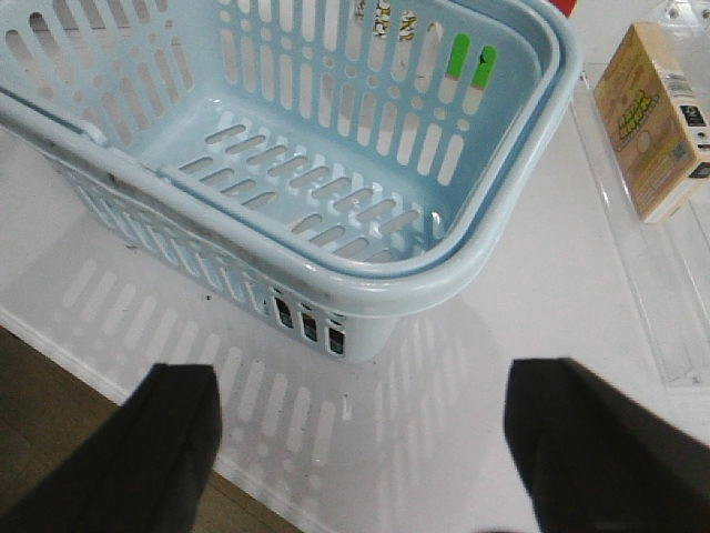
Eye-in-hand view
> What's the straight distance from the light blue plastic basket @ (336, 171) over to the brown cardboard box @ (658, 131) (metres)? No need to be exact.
roughly 0.26 m
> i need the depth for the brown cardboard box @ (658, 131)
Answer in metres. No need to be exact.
Close to 0.44 m.
